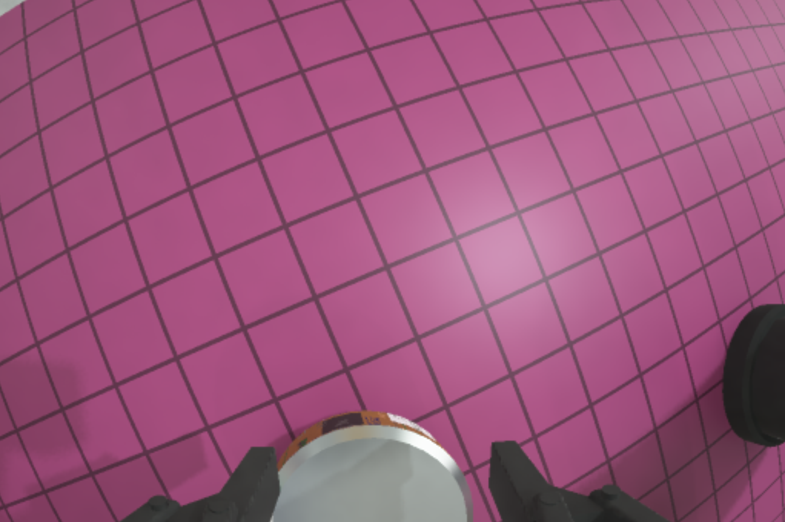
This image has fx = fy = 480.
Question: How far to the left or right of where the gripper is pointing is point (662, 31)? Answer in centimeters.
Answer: 18.0 cm to the right

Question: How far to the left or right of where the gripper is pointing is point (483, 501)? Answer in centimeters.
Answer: 4.9 cm to the right

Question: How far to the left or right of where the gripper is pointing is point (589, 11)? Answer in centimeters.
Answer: 12.3 cm to the right

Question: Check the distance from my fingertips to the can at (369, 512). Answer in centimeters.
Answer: 5.3 cm

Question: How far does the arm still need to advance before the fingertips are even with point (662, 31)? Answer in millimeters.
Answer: 139 mm

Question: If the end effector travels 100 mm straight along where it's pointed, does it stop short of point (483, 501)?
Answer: Nope

